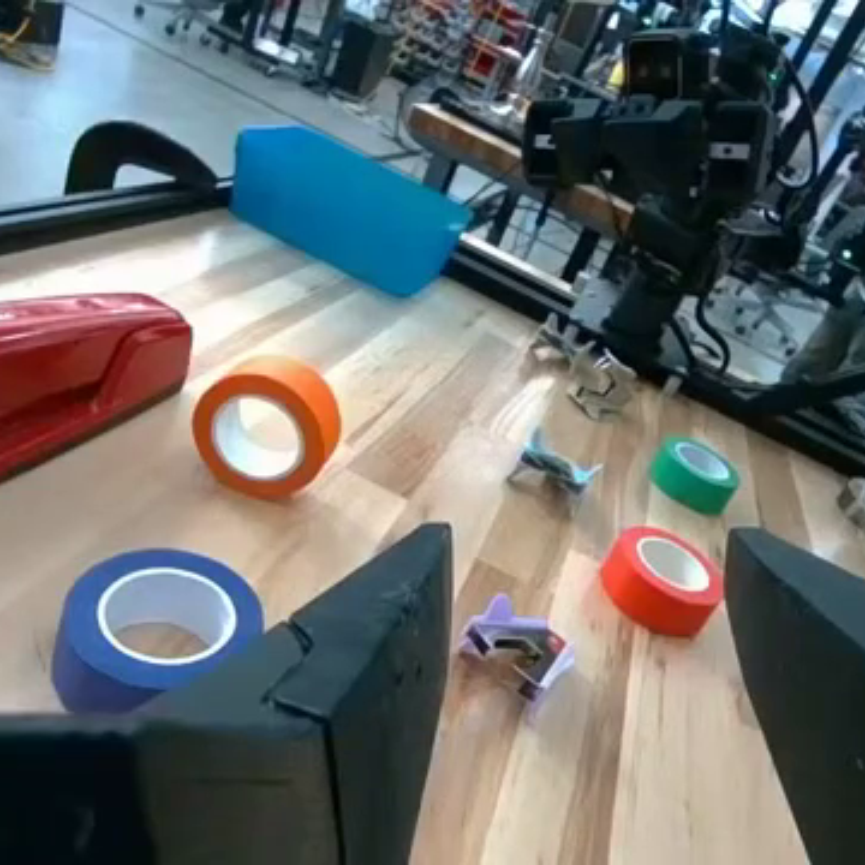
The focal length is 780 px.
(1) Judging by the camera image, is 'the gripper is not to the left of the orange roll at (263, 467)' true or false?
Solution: true
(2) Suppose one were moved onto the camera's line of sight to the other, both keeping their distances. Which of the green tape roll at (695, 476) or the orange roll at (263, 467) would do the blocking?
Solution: the orange roll
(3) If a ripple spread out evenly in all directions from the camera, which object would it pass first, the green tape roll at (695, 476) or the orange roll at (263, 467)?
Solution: the orange roll
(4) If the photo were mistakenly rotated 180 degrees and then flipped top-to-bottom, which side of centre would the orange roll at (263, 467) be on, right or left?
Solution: right
